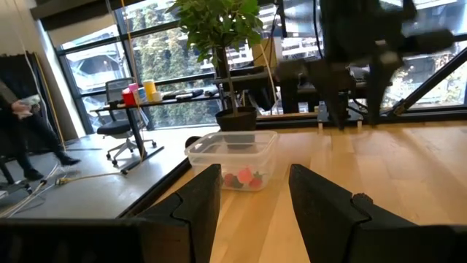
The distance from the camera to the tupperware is 0.42 metres.
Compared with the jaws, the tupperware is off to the left.
